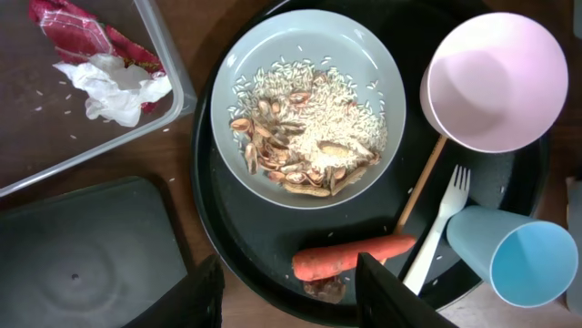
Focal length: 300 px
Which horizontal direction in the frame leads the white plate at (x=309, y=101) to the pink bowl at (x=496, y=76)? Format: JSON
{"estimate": "right"}
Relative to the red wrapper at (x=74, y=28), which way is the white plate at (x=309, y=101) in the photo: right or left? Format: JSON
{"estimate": "right"}
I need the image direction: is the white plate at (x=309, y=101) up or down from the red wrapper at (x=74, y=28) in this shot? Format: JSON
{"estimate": "down"}
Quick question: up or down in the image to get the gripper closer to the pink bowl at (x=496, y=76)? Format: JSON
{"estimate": "up"}
